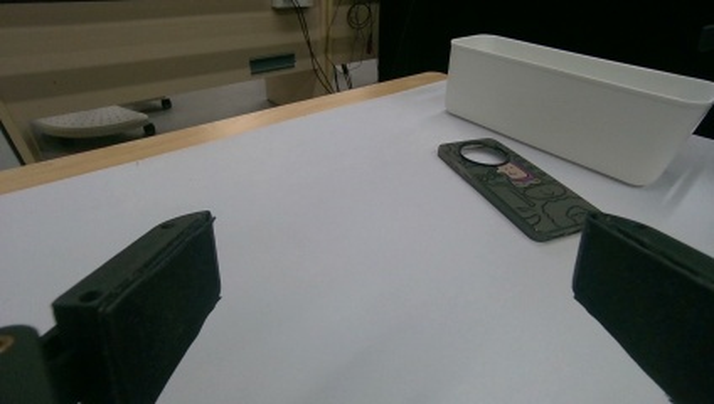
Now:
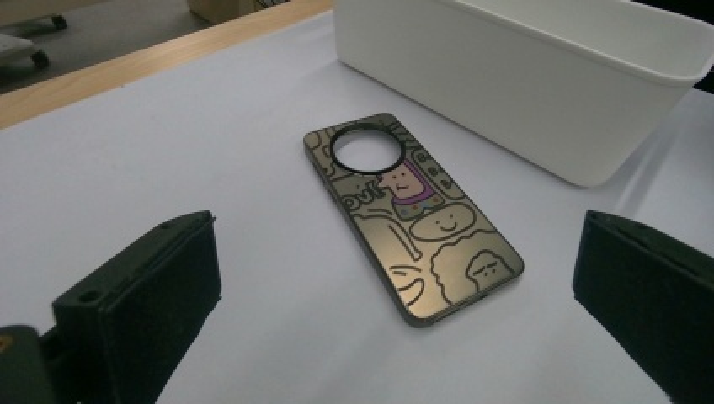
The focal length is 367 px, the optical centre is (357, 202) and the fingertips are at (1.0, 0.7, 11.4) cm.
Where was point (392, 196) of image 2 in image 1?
[507, 177]
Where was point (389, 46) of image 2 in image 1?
[492, 97]
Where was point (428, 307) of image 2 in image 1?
[545, 227]
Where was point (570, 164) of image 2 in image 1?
[626, 168]
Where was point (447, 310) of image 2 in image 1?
[558, 230]
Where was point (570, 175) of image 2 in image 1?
[625, 177]
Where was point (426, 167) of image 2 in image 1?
[526, 165]
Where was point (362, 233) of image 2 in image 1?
[494, 192]
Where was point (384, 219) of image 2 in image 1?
[506, 187]
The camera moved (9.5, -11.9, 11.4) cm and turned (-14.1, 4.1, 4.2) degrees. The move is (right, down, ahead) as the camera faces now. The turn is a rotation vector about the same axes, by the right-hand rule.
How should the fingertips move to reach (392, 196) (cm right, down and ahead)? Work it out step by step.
In image 1: (507, 177)
Lens distortion: small
With the camera's turn undone = (507, 177) rotated by (14.1, -4.1, -4.2) degrees = (478, 74)
Parallax in y = 74 − 196 = -122 px
Pixels from centre = 74 − 202 = -128 px
Depth = (focal length × move down − pixels from centre × move ahead) ÷ parallax = (367 × (-11.9) − (-128) × 11.4) ÷ (-122) = (-4367.3 − (-1459.2)) ÷ (-122) = -2908.1 ÷ (-122) = 23.8 cm
Right of the camera = (x − centre x) × depth ÷ focal length = (392 − 357) × 23.8 ÷ 367 = 2.3 cm
Down from the camera = (y − centre y) × depth ÷ focal length = (196 − 202) × 23.8 ÷ 367 = -0.4 cm
From the fingertips = (right, down, depth) − fingertips = (2.3, -0.4, 23.8) − (1.0, 0.7, 11.4) = (1.3, -1.1, 12.4) cm
Between the fingers? no
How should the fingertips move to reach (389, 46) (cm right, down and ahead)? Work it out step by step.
In image 1: (492, 97)
Lens distortion: small
With the camera's turn undone = (492, 97) rotated by (14.1, -4.1, -4.2) degrees = (464, -16)
Parallax in x = 464 − 389 = 75 px
Pixels from centre = 464 − 357 = 107 px
Depth = (focal length × move right − pixels from centre × move ahead) ÷ parallax = (367 × 9.5 − 107 × 11.4) ÷ 75 = (3486.5 − 1219.8) ÷ 75 = 2266.7 ÷ 75 = 30.2 cm
Right of the camera = (x − centre x) × depth ÷ focal length = (389 − 357) × 30.2 ÷ 367 = 2.6 cm
Down from the camera = (y − centre y) × depth ÷ focal length = (46 − 202) × 30.2 ÷ 367 = -12.8 cm
From the fingertips = (right, down, depth) − fingertips = (2.6, -12.8, 30.2) − (1.0, 0.7, 11.4) = (1.6, -13.5, 18.8) cm
Between the fingers? no
